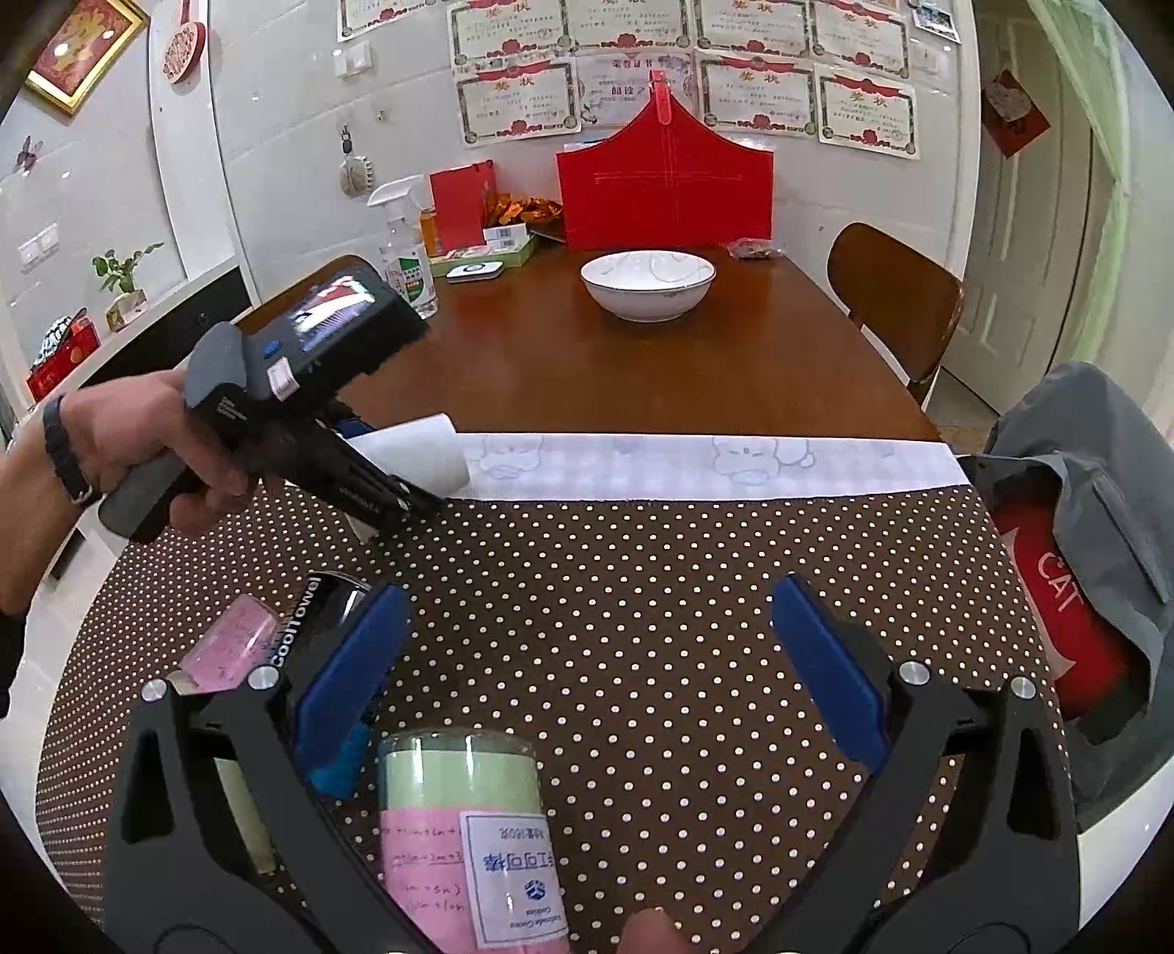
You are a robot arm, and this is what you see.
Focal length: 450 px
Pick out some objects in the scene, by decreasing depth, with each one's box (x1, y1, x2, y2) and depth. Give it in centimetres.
red box: [430, 160, 497, 254], 83.0 cm
green tissue box: [429, 234, 537, 277], 78.2 cm
red bag: [557, 70, 774, 250], 72.1 cm
white bowl: [580, 250, 715, 323], 58.1 cm
brown wooden chair: [828, 222, 963, 404], 57.6 cm
black cylindrical can: [269, 571, 371, 669], 18.7 cm

